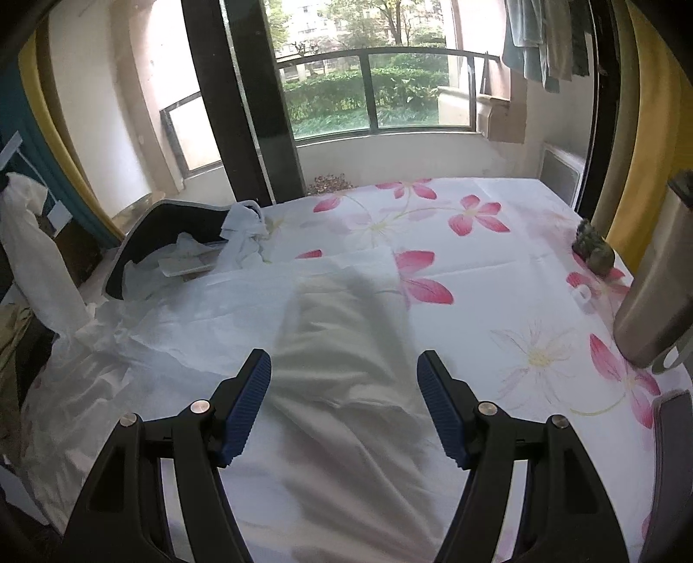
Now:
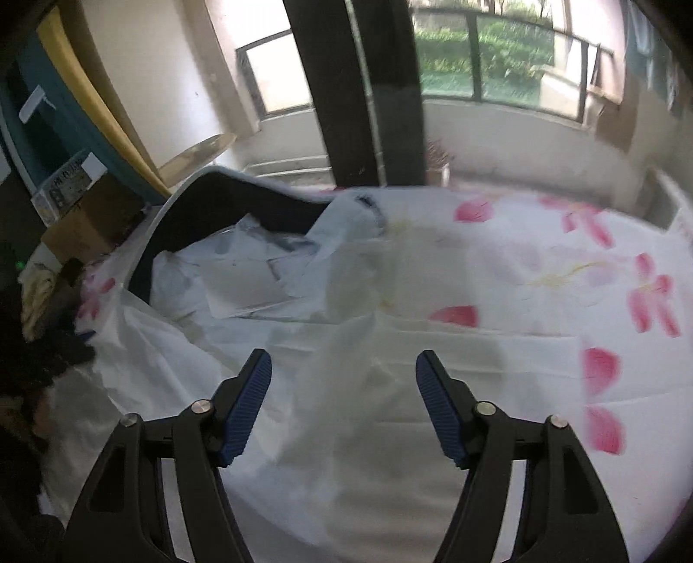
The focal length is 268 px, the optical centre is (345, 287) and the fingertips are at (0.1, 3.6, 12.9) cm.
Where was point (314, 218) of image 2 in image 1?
[222, 221]
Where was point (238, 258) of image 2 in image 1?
[180, 254]
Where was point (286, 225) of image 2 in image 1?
[208, 237]
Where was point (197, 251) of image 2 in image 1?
[153, 258]
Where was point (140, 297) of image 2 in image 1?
[114, 296]
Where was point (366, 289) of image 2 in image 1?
[255, 256]
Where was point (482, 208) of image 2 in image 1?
[333, 201]
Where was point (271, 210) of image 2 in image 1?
[198, 224]
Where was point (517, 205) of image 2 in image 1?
[359, 193]
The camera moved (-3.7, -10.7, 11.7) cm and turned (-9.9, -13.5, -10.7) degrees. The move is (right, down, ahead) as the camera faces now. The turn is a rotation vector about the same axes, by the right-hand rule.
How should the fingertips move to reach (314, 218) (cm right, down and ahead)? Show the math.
Match in image 1: (222, 221)
Lens distortion: too large to triangulate
Depth by eye ~ 20.3 cm
Right of the camera ~ -2.4 cm
Down from the camera ~ -5.4 cm
Offset = (right, down, depth) - fingertips = (-2.4, -5.4, 20.3) - (0.1, 3.6, 12.9) = (-2.5, -9.0, 7.4) cm
Between the fingers? no
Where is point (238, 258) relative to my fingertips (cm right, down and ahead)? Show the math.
Match in image 1: (180, 254)
Lens distortion: too large to triangulate
Depth by eye ~ 21.9 cm
Right of the camera ~ -9.3 cm
Down from the camera ~ -2.6 cm
Offset = (right, down, depth) - fingertips = (-9.3, -2.6, 21.9) - (0.1, 3.6, 12.9) = (-9.4, -6.2, 9.0) cm
Between the fingers? no
